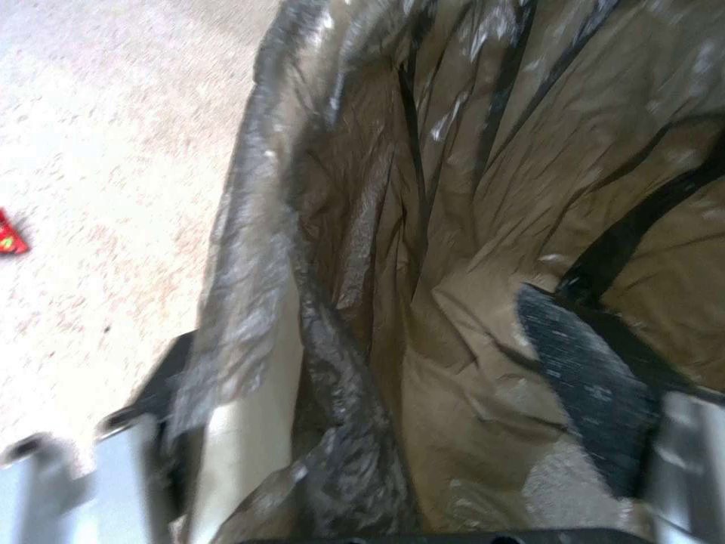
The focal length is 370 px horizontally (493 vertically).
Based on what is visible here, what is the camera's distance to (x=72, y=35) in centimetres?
45.3

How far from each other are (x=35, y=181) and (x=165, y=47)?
0.18m

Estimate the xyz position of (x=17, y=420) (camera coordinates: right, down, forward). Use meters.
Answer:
(-0.293, 0.091, 0.311)

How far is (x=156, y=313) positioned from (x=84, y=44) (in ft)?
1.00

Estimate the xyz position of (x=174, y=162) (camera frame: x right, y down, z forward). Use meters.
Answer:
(-0.197, -0.091, 0.385)

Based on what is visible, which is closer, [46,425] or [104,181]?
[46,425]

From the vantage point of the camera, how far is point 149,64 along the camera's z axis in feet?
1.42

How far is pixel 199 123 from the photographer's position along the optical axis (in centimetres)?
40.0

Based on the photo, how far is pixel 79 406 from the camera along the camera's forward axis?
0.31m

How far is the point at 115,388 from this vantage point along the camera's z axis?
317 mm

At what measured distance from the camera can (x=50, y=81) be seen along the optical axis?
16.86 inches

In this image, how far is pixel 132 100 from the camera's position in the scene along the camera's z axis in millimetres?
414

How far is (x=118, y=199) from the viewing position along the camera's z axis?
37.5cm

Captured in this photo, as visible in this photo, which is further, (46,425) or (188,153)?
(188,153)

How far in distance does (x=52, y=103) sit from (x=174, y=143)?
164mm

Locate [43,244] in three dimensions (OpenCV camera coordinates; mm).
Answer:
(-317, -25, 363)

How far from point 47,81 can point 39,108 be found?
31 millimetres

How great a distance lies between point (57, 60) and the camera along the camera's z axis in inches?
17.30

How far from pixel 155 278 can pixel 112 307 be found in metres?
0.04

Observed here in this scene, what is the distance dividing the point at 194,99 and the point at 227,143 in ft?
0.22

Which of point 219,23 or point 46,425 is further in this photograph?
point 219,23
